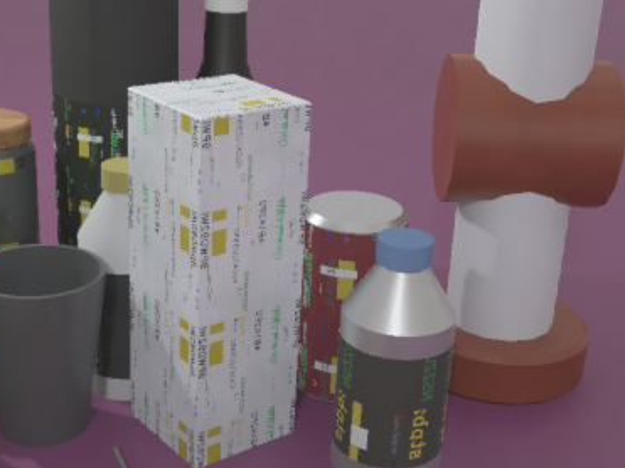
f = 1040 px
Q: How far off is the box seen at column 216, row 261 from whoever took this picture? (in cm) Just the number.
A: 54.0
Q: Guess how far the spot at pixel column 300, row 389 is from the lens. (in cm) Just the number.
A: 65.9
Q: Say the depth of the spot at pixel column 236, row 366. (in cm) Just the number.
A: 57.3
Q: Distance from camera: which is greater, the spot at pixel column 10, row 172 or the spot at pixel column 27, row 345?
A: spot at pixel column 10, row 172
